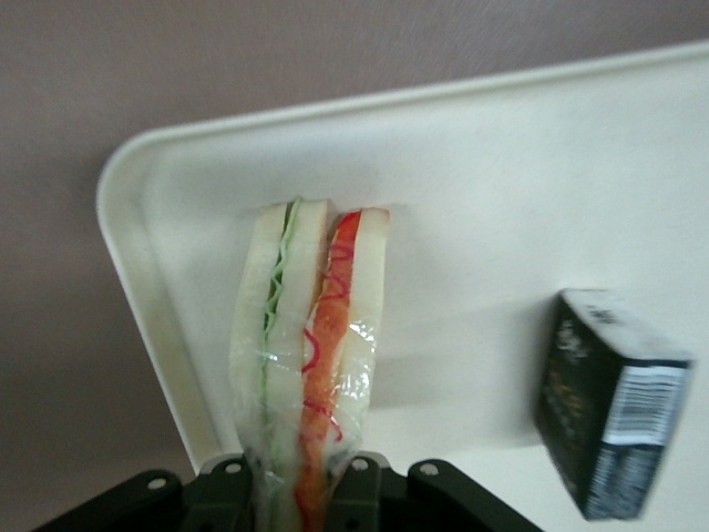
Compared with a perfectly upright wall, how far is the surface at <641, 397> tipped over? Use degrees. ~82°.
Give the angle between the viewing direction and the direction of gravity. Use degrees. ~20°.
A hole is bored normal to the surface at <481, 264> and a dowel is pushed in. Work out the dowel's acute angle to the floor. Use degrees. ~90°.
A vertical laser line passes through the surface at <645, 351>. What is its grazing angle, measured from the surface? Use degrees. ~0°.
